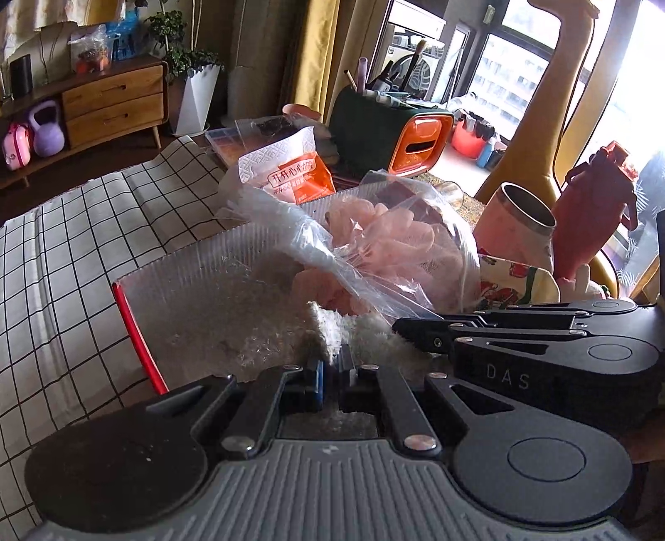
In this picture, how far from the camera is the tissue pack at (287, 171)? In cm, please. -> Around 33.1 cm.
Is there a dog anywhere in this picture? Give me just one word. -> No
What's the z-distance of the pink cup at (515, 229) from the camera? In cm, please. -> Around 29.4 cm.
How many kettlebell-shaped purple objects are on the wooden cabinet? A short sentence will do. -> There is one purple kettlebell-shaped object on the cabinet.
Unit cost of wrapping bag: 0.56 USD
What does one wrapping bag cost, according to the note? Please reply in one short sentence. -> One wrapping bag costs 0.56 USD.
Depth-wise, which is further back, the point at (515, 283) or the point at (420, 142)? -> The point at (420, 142).
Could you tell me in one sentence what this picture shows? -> A black gripper reaches into a cluttered tray of clear plastic wrapping and pink ruffled material, in a sunlit room with a wooden cabinet and a plant in the background.
